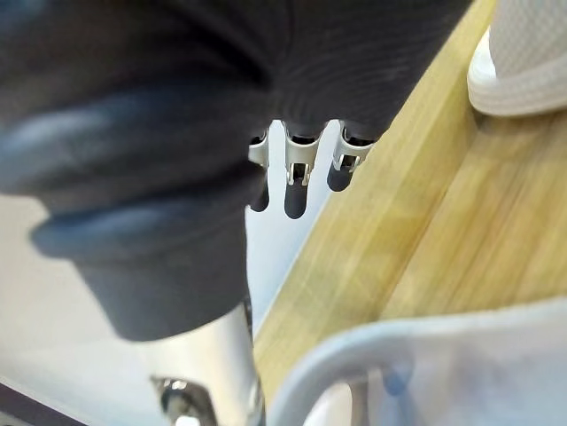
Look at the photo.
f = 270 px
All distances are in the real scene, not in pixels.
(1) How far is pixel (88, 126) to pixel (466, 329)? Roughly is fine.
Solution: Around 14 centimetres
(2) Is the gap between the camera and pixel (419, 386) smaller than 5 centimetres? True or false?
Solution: False
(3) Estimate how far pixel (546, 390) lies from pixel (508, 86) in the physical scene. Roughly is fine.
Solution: Around 14 centimetres
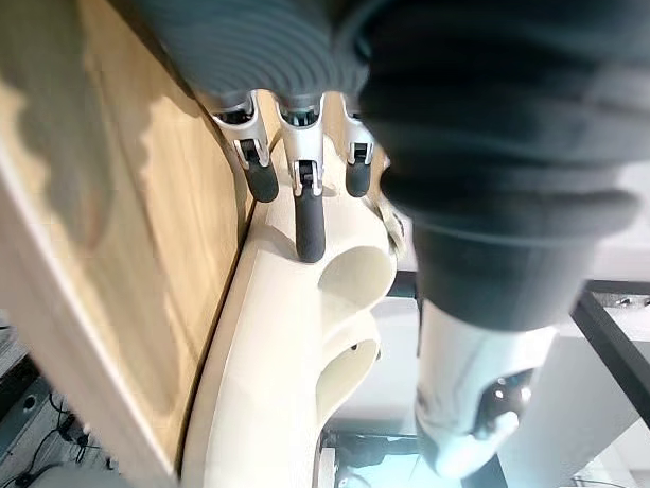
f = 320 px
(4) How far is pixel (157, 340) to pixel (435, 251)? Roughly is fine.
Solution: Around 6 centimetres
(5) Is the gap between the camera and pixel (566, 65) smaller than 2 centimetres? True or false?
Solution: False
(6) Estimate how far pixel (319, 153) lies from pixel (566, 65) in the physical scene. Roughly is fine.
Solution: Around 8 centimetres
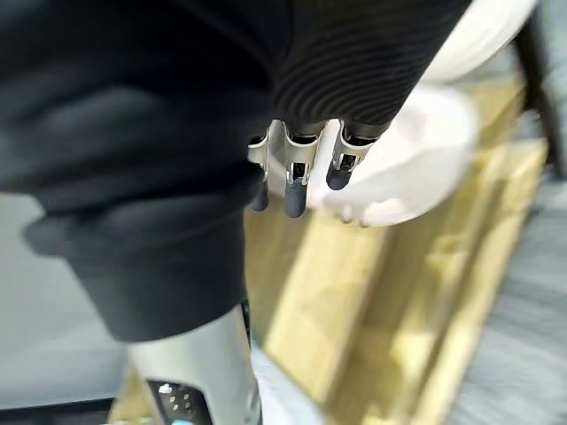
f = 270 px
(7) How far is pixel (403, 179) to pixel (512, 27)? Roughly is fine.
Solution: Around 10 centimetres
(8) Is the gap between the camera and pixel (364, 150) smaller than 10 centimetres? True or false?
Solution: False
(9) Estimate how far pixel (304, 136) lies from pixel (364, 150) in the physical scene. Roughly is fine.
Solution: Around 3 centimetres
